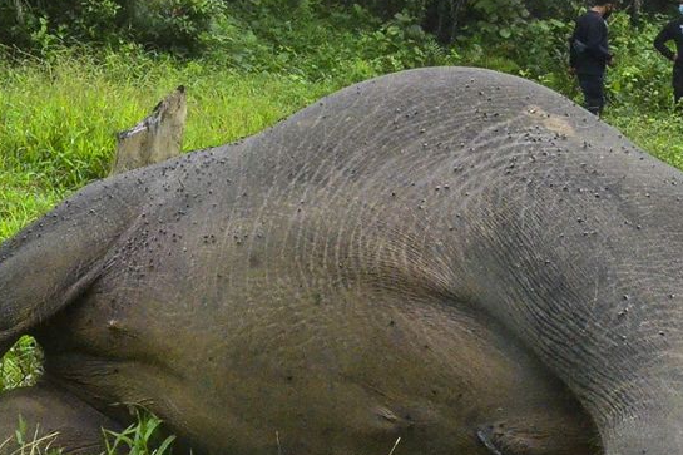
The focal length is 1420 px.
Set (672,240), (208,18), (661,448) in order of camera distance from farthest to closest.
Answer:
(208,18)
(672,240)
(661,448)

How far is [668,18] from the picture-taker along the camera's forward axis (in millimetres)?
17885

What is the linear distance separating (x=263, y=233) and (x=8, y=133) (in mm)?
3946

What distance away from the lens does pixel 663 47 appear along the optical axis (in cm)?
1315

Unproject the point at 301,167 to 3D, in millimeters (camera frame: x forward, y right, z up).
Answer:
(3273, -91, 136)

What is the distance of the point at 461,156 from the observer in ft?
10.3

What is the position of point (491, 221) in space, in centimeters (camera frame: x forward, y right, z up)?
(296, 31, 1)

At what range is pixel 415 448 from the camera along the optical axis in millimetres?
2944

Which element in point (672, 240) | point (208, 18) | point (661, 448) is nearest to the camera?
point (661, 448)

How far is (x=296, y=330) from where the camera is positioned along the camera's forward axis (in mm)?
3032

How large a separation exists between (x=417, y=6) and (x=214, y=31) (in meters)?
3.64

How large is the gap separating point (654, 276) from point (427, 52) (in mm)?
12205

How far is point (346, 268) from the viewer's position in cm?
303

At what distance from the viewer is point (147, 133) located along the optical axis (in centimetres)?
575

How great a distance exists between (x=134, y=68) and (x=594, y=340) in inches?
336

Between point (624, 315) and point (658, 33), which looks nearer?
point (624, 315)

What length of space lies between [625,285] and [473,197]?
0.44 metres

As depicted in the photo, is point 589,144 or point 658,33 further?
point 658,33

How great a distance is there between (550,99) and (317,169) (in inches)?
22.6

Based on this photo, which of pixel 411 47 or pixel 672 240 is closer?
pixel 672 240

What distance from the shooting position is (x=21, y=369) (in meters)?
3.93

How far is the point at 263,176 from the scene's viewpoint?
3.31 metres

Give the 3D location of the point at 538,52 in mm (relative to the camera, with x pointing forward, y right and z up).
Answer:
(15349, 2101, 1866)
